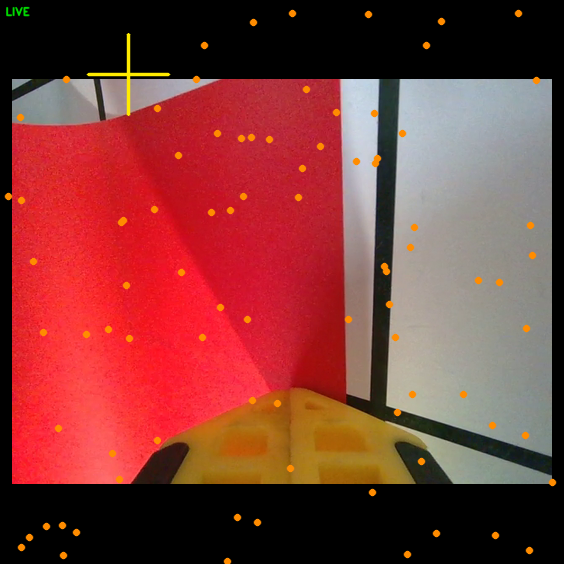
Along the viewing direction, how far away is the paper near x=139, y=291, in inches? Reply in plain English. Close to 4.7 inches.
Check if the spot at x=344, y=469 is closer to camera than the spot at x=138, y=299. yes
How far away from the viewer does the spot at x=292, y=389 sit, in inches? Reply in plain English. 3.5 inches from the camera.
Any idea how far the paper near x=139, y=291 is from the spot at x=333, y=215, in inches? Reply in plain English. I get 3.1 inches.
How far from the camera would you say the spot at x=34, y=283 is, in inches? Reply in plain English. Somewhere near 6.2 inches.
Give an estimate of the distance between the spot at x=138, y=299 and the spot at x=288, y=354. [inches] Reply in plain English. Straight line: 2.5 inches.
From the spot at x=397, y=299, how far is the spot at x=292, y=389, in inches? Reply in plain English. Straight line: 1.5 inches.
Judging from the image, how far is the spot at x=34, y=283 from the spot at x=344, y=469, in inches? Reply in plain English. About 6.6 inches apart.
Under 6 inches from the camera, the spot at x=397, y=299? yes
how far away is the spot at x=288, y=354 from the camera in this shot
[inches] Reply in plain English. It's roughly 3.6 inches from the lens.
